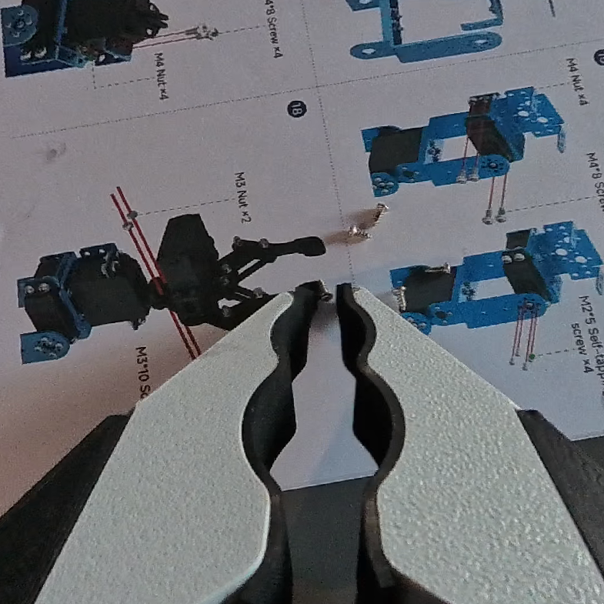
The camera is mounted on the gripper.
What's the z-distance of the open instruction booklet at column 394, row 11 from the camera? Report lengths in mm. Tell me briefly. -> Estimated at 180 mm.
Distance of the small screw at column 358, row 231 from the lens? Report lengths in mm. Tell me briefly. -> Looks like 160 mm.
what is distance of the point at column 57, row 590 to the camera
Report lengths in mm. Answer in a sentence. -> I'd estimate 69 mm.
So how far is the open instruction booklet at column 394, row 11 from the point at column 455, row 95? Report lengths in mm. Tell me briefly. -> About 31 mm, straight-line.
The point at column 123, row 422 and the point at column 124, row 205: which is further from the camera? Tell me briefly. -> The point at column 124, row 205, I'd say.
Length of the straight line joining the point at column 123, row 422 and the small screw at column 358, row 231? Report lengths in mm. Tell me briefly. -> Roughly 86 mm.
